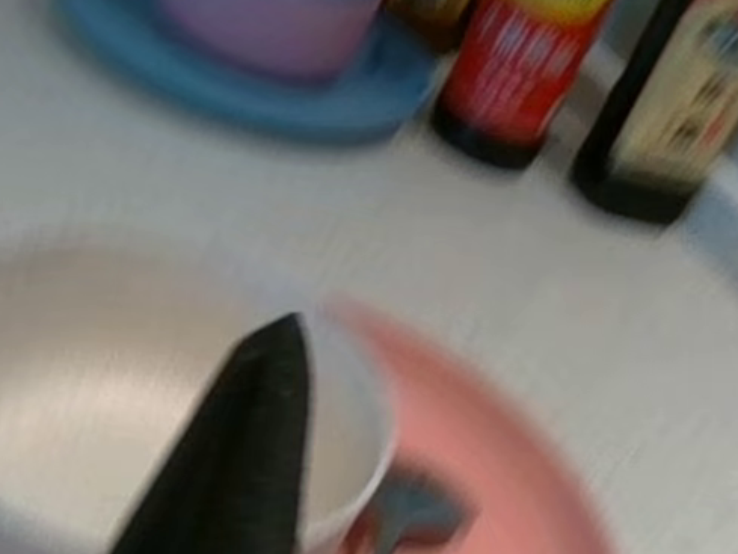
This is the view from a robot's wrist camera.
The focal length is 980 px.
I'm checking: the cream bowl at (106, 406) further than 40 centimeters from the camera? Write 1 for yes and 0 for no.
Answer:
0
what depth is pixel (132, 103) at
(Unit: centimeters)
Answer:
45.7 centimeters
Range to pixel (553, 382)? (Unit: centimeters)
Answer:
39.3 centimeters
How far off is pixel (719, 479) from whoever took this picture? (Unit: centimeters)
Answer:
37.4 centimeters
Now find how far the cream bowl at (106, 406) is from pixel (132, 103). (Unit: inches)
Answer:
8.3 inches
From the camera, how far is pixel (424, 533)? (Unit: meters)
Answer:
0.287 meters
